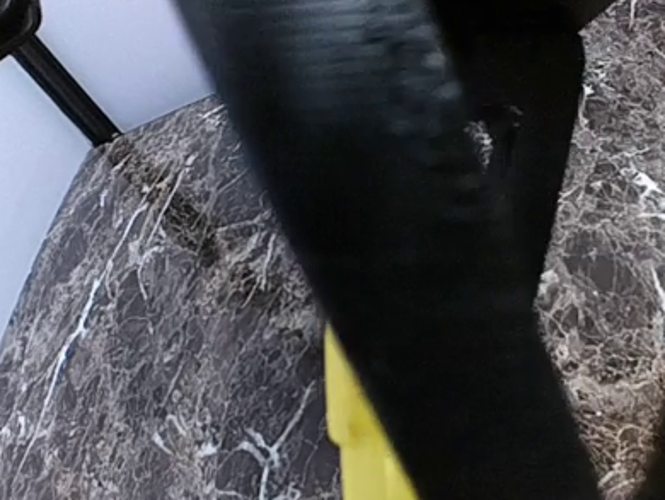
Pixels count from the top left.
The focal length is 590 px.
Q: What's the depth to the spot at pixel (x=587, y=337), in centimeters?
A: 26.3
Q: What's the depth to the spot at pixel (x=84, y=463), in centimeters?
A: 37.7
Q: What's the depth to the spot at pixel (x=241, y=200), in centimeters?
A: 46.5
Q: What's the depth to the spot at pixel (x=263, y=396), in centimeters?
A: 33.6
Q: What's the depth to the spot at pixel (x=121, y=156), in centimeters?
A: 64.2
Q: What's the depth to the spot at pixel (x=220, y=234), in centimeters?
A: 45.1
